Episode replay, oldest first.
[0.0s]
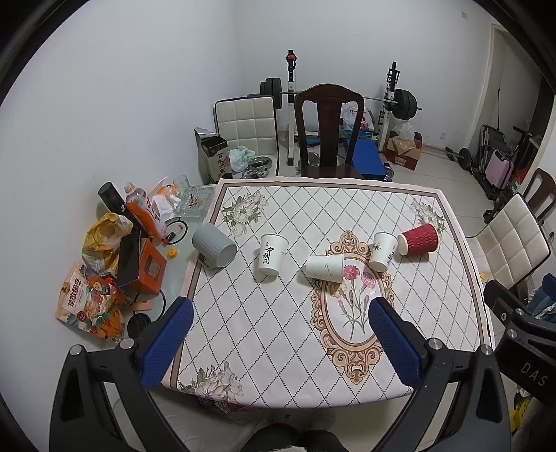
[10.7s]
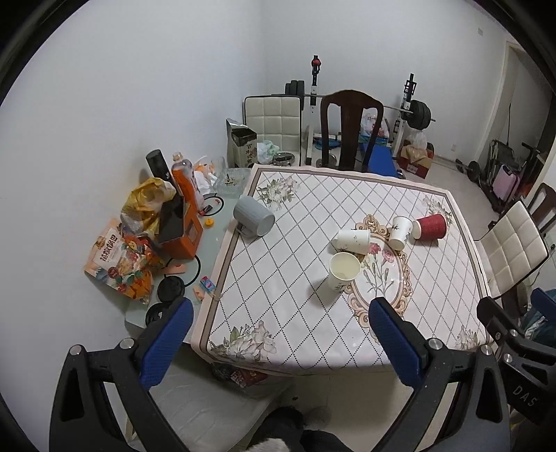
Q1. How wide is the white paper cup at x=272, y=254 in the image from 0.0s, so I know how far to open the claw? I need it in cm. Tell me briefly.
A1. About 6.1 cm.

